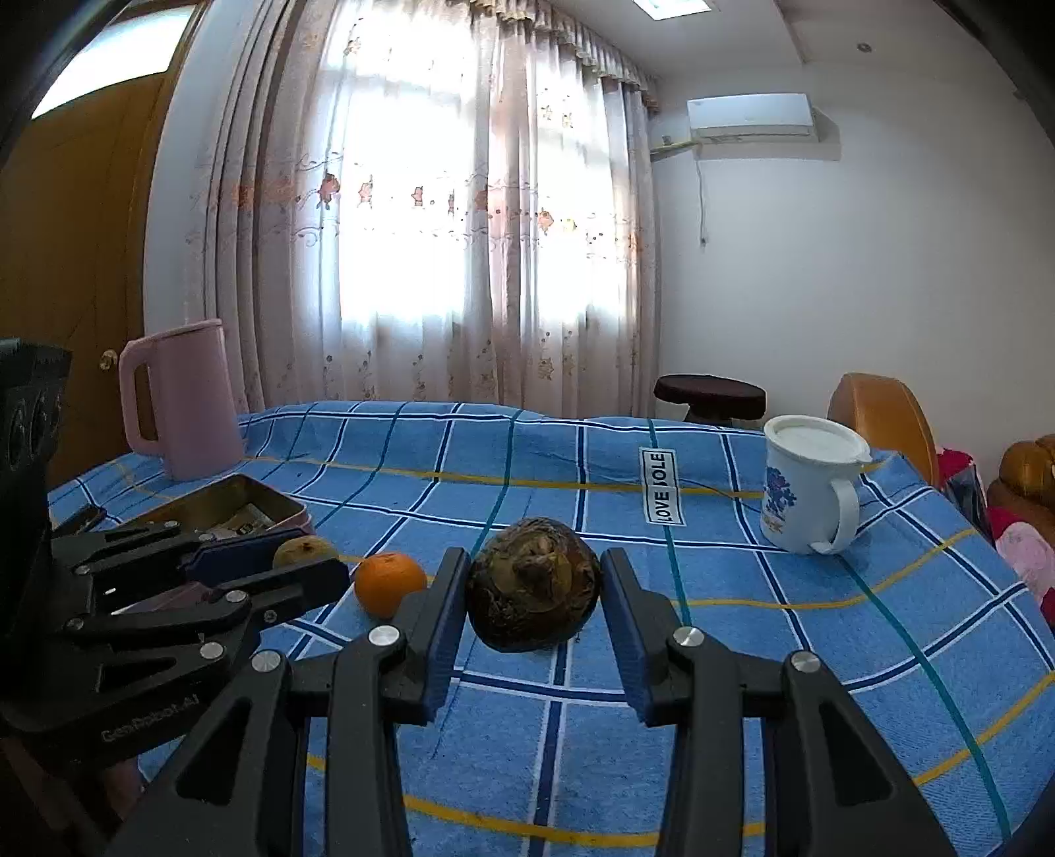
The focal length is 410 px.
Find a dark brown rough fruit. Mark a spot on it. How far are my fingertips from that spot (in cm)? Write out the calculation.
Where the fingertips would meet: pixel (535, 565), depth ≈ 12.9 cm
Dark brown rough fruit: pixel (533, 587), depth ≈ 10.2 cm
Forward = object depth - fingertip depth = 10.2 - 12.9 = -2.7 cm
Right of the fingertips ≈ -0.1 cm
Down from the fingertips ≈ -0.1 cm
Total distance = √(forward² + right² + down²) = √((-2.7)² + (-0.1)² + (-0.1)²) = 2.7 cm
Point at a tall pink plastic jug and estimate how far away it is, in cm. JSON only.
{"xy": [199, 438], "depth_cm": 41.8}
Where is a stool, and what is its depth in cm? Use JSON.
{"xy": [716, 400], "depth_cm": 182.1}
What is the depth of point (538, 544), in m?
0.111
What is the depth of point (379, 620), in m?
0.228
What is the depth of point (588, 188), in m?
1.750
